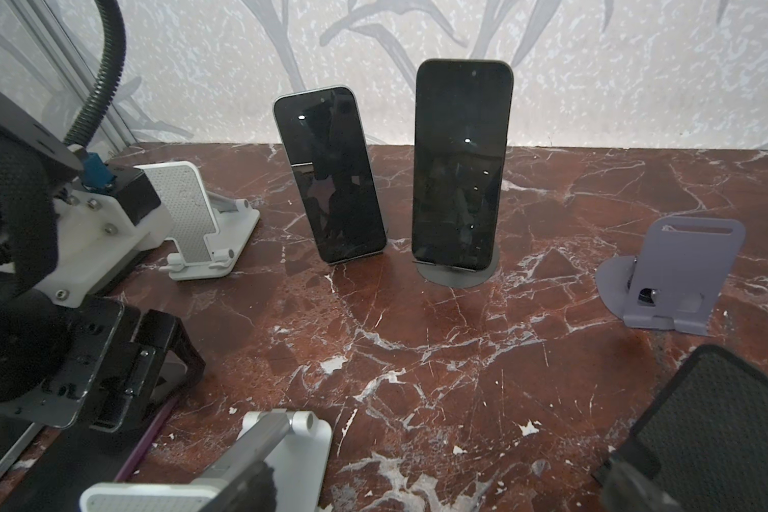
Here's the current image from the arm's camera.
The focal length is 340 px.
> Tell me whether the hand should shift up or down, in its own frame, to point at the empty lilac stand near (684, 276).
down
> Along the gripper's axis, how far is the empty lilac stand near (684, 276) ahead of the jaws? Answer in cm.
15.9 cm
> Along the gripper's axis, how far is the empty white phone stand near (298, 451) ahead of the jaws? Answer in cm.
9.5 cm
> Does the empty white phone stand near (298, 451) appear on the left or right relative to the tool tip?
left
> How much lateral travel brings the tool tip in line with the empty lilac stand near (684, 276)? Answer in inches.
right: 7.2 in
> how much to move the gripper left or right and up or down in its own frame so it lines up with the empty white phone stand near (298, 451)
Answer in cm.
left: 8.8 cm, then down: 10.7 cm
